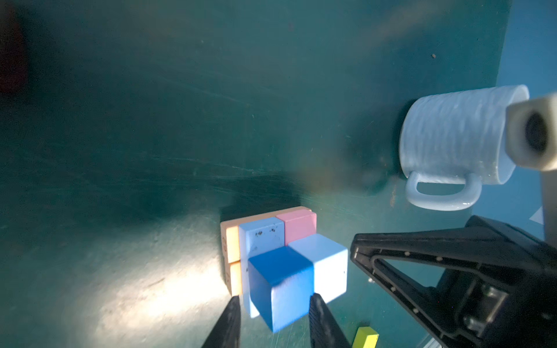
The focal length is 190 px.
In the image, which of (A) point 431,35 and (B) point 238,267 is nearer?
(B) point 238,267

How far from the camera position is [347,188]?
20.6 cm

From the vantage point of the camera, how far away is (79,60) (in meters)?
0.092

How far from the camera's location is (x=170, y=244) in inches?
4.92

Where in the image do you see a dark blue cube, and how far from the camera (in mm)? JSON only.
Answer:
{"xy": [280, 271], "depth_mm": 112}

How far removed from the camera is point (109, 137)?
101 millimetres

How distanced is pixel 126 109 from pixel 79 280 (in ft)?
0.291

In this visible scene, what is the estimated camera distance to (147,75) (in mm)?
105

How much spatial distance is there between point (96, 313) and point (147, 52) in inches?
5.43

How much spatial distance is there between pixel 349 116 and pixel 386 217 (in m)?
0.138

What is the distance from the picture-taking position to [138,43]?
10.1cm

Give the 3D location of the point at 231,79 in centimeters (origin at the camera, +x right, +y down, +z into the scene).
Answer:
(-2.8, -6.8, 12.8)

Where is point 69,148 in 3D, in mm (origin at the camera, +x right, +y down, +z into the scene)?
(-99, -20, 95)

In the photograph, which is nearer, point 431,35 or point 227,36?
point 227,36

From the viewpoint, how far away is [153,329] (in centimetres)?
12.8

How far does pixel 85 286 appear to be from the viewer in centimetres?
10.6

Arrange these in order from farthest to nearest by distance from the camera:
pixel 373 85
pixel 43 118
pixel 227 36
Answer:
pixel 373 85
pixel 227 36
pixel 43 118

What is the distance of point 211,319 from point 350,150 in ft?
0.612
